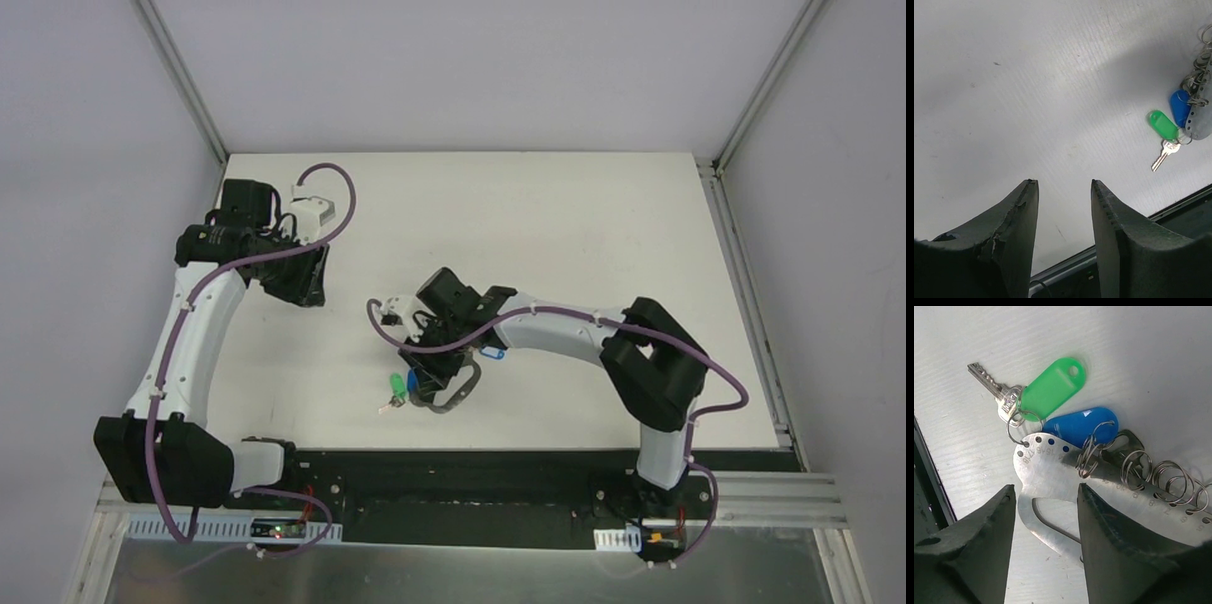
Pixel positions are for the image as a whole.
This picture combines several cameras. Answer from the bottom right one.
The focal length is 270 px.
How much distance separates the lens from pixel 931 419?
198 mm

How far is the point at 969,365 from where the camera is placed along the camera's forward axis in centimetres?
17.6

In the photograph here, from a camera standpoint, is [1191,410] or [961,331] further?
[961,331]

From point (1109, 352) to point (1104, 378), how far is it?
0.046 feet

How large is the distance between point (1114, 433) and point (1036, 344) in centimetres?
7.1

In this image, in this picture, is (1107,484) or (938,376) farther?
(938,376)

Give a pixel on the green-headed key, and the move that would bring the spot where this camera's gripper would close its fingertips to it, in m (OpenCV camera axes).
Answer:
(1056, 381), offset (0.006, -0.063, 0.009)

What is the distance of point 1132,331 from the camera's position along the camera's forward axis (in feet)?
0.476

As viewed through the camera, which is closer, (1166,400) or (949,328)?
(1166,400)

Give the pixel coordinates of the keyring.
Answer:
(1052, 469)

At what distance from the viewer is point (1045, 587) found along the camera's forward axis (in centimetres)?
21.0

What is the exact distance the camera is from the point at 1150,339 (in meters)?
0.144

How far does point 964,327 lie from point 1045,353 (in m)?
0.059

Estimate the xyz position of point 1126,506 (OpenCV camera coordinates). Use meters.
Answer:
(0.039, 0.032, 0.167)

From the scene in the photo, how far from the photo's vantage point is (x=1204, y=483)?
156 mm

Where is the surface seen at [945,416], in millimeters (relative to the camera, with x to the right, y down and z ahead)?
(-87, -28, 194)

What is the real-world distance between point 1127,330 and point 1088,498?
0.093 meters

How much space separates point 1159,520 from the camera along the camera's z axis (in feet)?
0.545

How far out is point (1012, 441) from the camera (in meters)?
0.183

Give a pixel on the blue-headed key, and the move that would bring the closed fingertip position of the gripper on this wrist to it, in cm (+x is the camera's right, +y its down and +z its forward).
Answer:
(1078, 423), offset (1.8, -3.8, 1.4)
